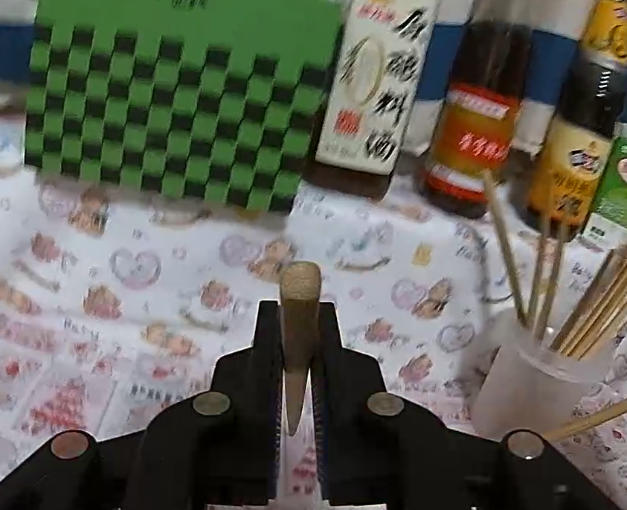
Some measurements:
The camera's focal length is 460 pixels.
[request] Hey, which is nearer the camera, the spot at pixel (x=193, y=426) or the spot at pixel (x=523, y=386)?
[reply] The spot at pixel (x=193, y=426)
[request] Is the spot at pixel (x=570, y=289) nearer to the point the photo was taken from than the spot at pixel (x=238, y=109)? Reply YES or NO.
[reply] NO
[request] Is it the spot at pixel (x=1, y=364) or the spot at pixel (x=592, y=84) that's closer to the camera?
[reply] The spot at pixel (x=1, y=364)
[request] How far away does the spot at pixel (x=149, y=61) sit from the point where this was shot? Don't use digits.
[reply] Twenty-two centimetres
